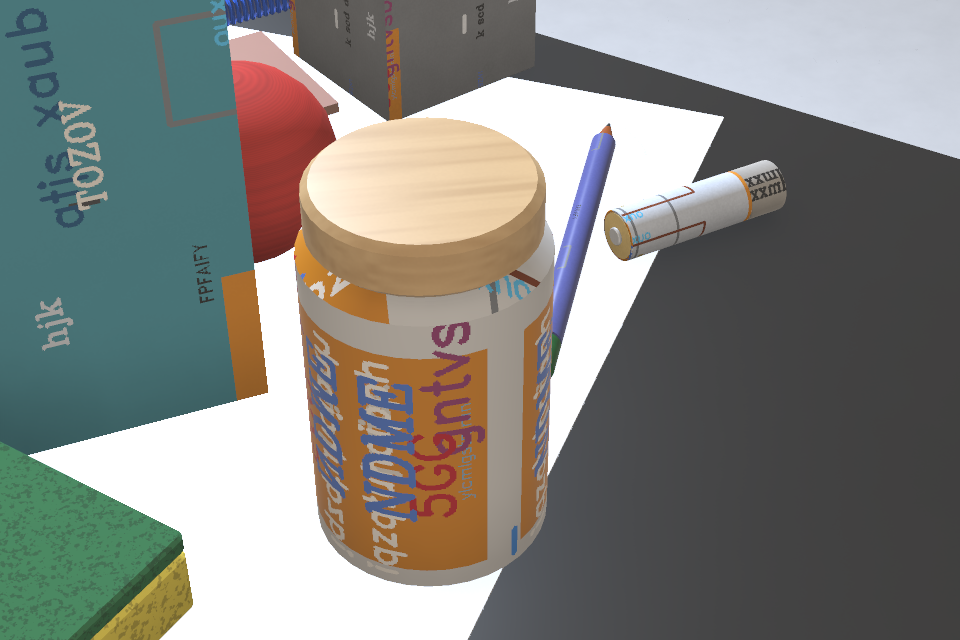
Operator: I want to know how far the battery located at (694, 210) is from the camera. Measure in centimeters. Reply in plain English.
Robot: Looking through the camera, the battery located at (694, 210) is about 54.6 cm away.
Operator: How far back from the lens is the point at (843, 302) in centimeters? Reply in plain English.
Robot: The scene depth at the point at (843, 302) is 53.1 cm.
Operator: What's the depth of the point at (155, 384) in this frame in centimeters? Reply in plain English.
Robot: The distance between the camera and the point at (155, 384) comes out to 47.5 cm.
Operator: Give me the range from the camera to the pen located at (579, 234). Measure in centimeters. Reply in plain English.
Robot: The distance between the lens and the pen located at (579, 234) is 54.6 cm.
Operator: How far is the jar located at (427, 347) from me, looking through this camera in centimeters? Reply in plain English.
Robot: Looking through the camera, the jar located at (427, 347) is about 37.4 cm away.
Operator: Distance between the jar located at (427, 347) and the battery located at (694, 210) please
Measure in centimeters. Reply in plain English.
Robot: In the real scene, the jar located at (427, 347) and the battery located at (694, 210) are separated by 19.8 cm, point to point.
